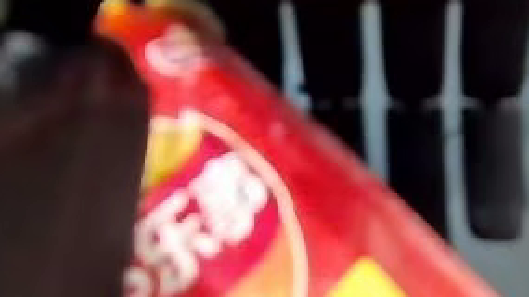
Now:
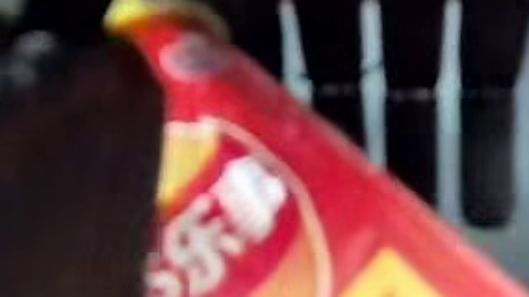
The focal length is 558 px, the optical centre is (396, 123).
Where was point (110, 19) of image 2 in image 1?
on the gripper
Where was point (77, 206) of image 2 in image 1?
on the gripper
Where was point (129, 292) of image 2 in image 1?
on the gripper
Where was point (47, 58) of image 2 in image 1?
on the gripper
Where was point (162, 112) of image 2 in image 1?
on the gripper
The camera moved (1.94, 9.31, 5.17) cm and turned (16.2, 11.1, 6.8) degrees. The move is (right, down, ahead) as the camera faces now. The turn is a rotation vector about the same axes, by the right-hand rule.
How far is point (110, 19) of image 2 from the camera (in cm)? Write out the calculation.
Same point in image 1: it moves with the camera, so can't triangulate
Depth by eye: about 6.9 cm
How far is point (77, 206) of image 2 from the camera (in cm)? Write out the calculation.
Same point in image 1: it moves with the camera, so can't triangulate
Depth by eye: about 6.8 cm
